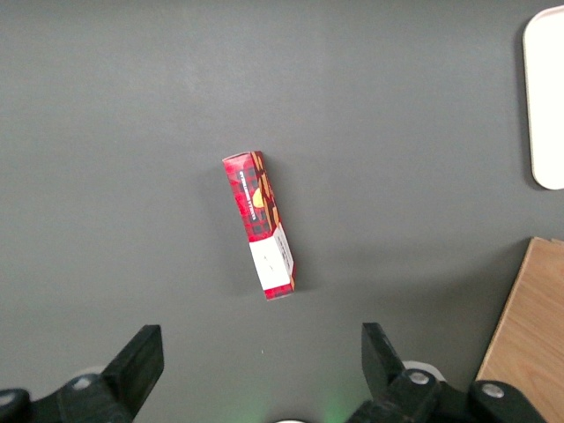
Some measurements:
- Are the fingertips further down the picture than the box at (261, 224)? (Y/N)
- Y
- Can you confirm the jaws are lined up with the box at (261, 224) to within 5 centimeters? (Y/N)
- Y
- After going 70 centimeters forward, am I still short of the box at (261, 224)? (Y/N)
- N
